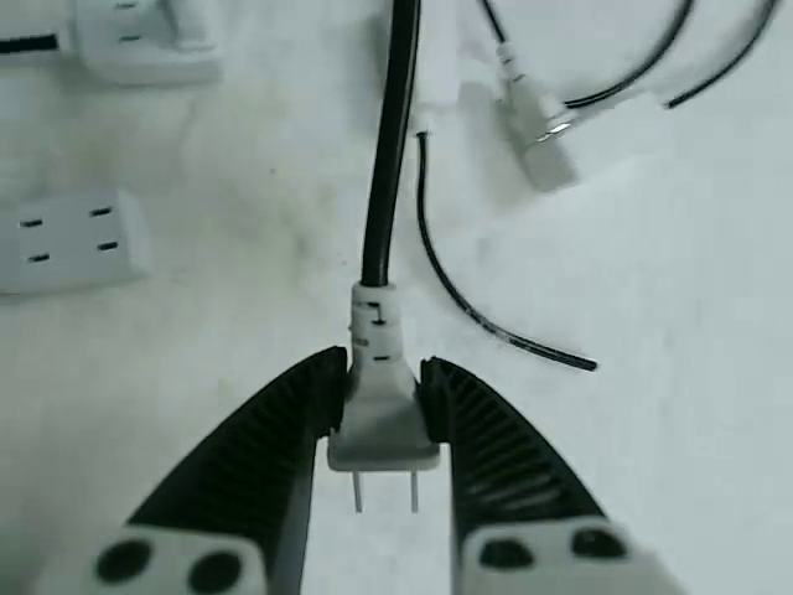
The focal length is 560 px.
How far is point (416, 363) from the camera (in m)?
0.217
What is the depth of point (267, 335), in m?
0.210
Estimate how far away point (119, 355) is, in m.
0.203
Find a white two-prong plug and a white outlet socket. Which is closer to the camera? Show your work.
White two-prong plug: at (383, 428), depth ≈ 12.1 cm
White outlet socket: at (74, 238), depth ≈ 20.1 cm
Depths: 12.1 < 20.1
Closer: white two-prong plug
